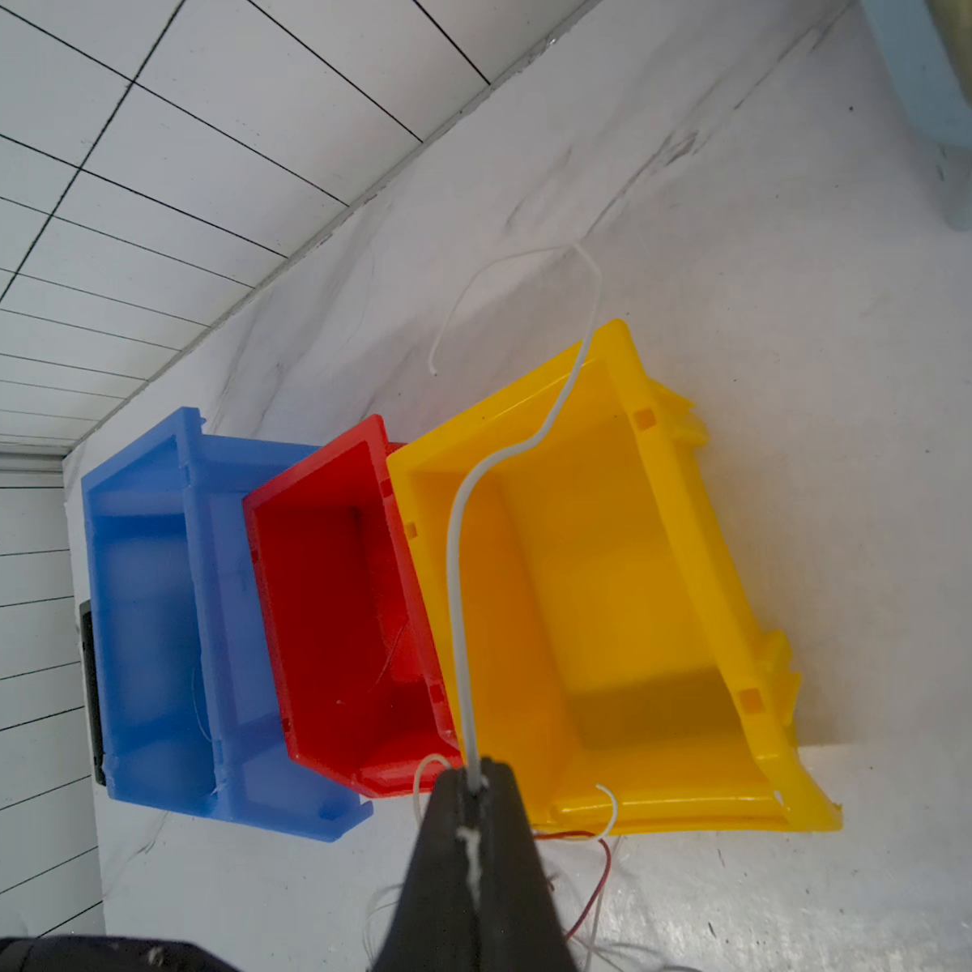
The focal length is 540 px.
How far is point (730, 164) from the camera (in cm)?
23.9
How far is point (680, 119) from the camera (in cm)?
25.1
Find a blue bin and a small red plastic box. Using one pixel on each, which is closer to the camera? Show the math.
Blue bin: at (189, 703), depth: about 39.9 cm
Small red plastic box: at (351, 650), depth: about 33.8 cm
Depths: 33.8 < 39.9
Closer to the camera: small red plastic box
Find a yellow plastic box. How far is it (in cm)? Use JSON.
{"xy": [633, 679], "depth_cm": 26.1}
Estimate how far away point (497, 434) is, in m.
0.227
